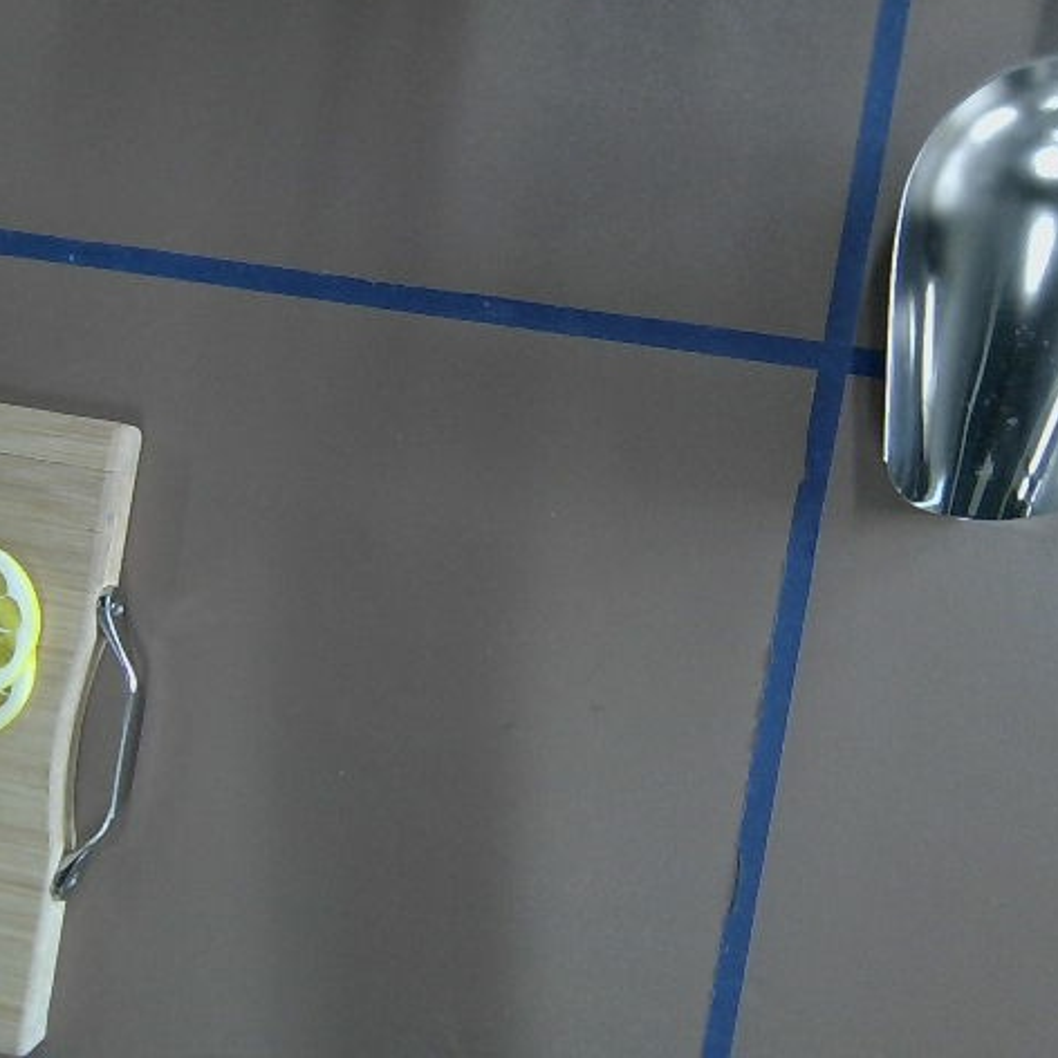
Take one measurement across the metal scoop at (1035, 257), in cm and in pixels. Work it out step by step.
Physical span ≈ 14.5 cm
Edges: (1026, 516), (1043, 59)
Apparent span = √((1043 − 1026)² + (516 − 59)²) = 457 px
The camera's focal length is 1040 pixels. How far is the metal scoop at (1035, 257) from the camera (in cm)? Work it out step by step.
Distance = focal length × physical span ÷ apparent span = 1040 × 14.5 ÷ 457 = 33.0 cm
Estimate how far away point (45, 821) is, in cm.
38.5
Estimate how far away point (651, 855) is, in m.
0.38
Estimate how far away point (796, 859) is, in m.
0.37
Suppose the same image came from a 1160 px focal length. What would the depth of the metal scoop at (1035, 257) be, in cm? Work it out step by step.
Distance = focal length × physical span ÷ apparent span = 1160 × 14.5 ÷ 457 = 36.8 cm
